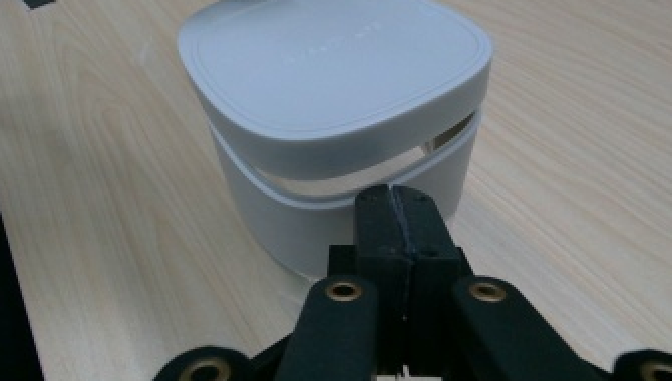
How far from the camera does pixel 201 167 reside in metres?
0.252

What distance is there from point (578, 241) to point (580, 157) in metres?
0.061

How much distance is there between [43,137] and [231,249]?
0.155 m

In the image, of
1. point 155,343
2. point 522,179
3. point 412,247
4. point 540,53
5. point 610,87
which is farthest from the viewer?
point 540,53

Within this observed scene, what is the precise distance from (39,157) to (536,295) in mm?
285

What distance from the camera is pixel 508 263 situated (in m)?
0.205

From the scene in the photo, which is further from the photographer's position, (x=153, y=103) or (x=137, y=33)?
(x=137, y=33)

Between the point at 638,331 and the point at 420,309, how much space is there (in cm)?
15.6

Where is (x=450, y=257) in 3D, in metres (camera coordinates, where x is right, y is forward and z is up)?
(0.022, 0.081, -0.013)

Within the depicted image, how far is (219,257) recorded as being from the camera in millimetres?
214

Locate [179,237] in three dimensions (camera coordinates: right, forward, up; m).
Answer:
(-0.079, 0.223, -0.024)

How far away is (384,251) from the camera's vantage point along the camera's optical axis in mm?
85

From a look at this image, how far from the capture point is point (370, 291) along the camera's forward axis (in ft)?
0.246

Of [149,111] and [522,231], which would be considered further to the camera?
[149,111]

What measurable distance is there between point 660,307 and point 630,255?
27mm

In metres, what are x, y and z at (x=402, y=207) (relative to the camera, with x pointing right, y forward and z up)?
(0.016, 0.104, -0.004)

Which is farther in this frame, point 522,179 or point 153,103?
point 153,103

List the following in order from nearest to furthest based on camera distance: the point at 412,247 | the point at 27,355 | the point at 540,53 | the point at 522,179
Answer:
the point at 412,247 → the point at 522,179 → the point at 27,355 → the point at 540,53

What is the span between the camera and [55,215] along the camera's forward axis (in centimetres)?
23.6

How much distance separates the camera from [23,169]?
0.259 metres

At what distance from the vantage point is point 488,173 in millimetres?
241

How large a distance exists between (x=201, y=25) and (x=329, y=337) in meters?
0.116

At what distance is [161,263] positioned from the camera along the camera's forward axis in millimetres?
214
